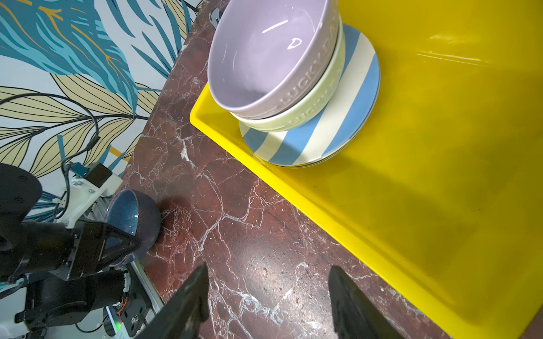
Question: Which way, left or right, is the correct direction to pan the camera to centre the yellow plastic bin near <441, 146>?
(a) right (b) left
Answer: (a) right

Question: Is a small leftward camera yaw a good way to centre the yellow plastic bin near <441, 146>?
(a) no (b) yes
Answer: (a) no

